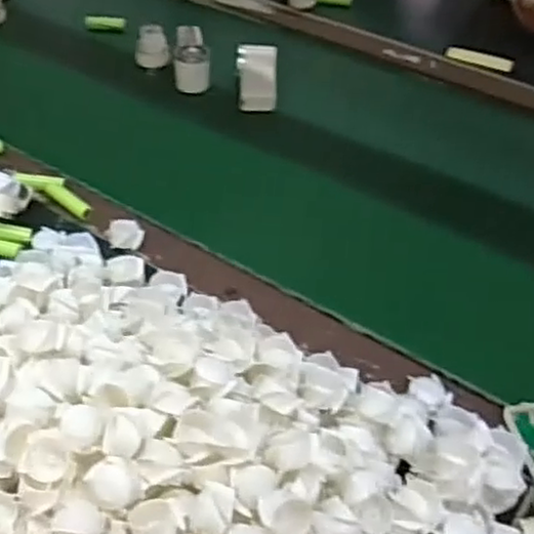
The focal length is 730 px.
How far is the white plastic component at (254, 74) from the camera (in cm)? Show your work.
Edges: (256, 44), (256, 112)
Actual span ≈ 7.7 cm
Apparent span = 112 - 44 = 68 px
Distance from the camera = focal length * actual span / apparent span = 730 * 7.7 / 68 = 82.7 cm
